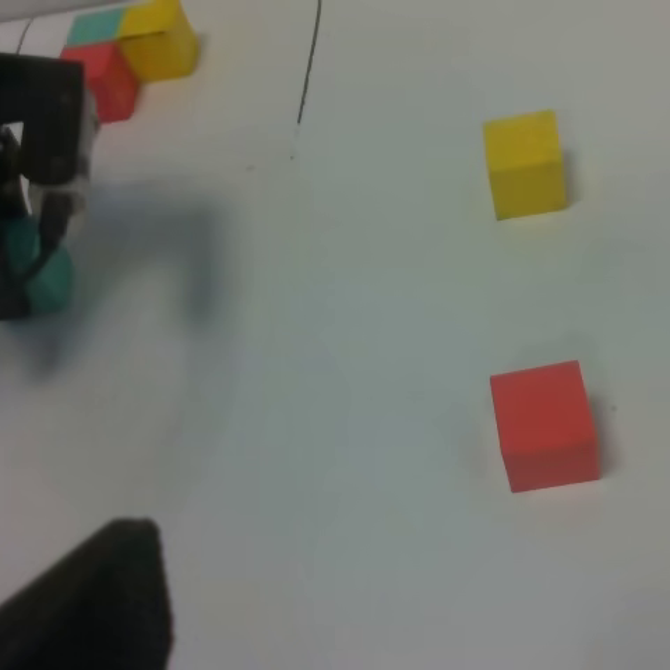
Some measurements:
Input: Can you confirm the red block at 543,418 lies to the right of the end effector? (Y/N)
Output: Y
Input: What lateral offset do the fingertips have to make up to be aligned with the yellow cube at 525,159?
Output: My estimate is 6.1 centimeters to the right.
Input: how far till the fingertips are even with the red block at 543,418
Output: Around 22.4 centimeters to go.
